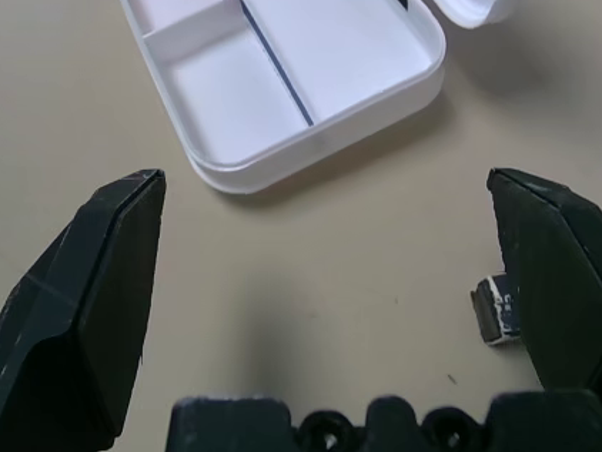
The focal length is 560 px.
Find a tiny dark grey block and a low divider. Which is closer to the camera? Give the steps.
Tiny dark grey block: pixel (497, 310), depth ≈ 14.2 cm
Low divider: pixel (190, 27), depth ≈ 20.6 cm
Depths: 14.2 < 20.6
Answer: tiny dark grey block
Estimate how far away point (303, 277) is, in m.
0.165
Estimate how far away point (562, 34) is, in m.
0.199
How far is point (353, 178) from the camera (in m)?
0.180
